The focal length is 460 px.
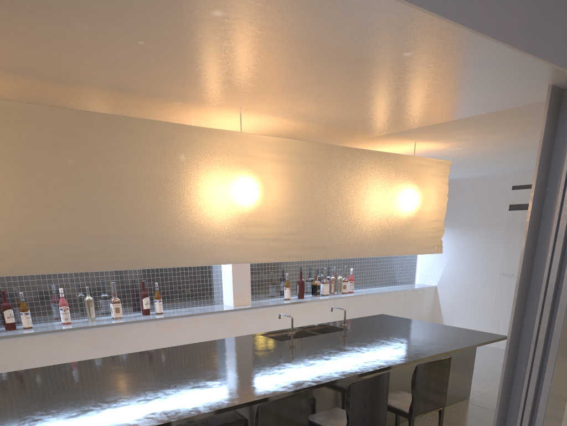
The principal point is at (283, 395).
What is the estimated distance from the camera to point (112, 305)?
7.88 feet

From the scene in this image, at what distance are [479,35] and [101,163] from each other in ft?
3.22

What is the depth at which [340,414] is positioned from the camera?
1.68 metres

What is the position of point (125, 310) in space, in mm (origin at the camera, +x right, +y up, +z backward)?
(-887, 484, -2566)

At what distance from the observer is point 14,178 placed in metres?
1.17

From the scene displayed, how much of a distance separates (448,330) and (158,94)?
169 cm

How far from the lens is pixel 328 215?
1804 millimetres

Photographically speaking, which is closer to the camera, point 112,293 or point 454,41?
point 454,41

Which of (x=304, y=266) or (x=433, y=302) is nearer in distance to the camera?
(x=304, y=266)

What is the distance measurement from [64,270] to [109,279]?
1.24 metres

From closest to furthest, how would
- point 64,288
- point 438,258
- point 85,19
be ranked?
1. point 85,19
2. point 64,288
3. point 438,258

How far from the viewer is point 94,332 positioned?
2300 millimetres

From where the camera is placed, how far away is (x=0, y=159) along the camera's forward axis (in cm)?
115

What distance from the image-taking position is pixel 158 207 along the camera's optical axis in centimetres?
141

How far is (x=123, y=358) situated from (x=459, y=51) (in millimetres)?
1490

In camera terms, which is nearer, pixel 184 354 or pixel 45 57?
pixel 45 57

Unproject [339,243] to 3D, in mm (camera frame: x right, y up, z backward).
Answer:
(229, 629, -1874)

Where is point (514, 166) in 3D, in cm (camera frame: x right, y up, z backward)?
(142, 141, -280)

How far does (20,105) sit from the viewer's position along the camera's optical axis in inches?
44.9

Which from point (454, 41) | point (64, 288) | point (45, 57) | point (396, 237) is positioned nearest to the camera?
point (454, 41)

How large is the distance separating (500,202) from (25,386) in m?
3.29

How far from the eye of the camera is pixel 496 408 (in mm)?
1560

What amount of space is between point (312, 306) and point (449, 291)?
136 cm
